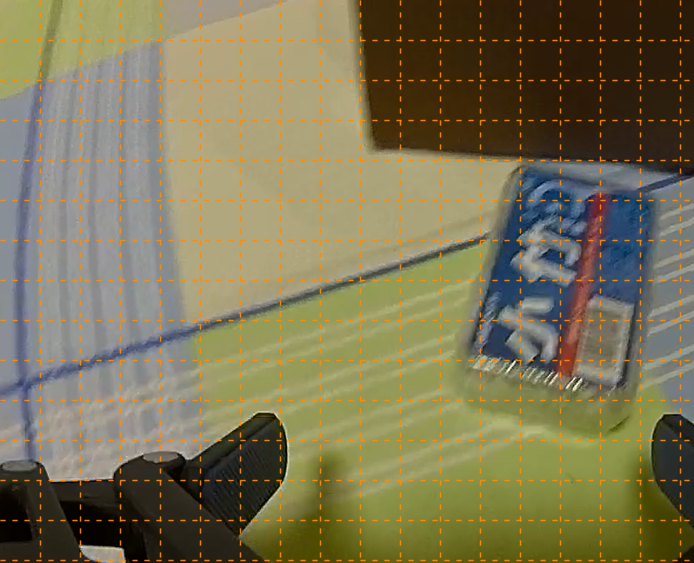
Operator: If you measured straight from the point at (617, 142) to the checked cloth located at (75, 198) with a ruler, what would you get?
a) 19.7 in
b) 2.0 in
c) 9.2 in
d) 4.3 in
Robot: c)
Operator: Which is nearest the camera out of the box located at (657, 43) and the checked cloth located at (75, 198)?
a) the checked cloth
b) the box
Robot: b)
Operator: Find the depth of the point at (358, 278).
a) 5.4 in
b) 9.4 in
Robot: b)
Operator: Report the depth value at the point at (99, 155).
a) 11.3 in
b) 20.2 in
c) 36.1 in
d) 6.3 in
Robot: a)
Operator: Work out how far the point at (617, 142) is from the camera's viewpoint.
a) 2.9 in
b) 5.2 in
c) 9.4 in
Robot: c)
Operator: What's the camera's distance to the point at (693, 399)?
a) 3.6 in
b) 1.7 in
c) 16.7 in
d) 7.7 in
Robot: d)
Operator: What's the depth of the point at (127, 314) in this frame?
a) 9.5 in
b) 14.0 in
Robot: a)
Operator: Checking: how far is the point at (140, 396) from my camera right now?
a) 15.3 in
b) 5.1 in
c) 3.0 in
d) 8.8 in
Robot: d)
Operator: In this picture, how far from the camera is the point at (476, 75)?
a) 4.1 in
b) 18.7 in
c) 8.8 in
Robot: c)
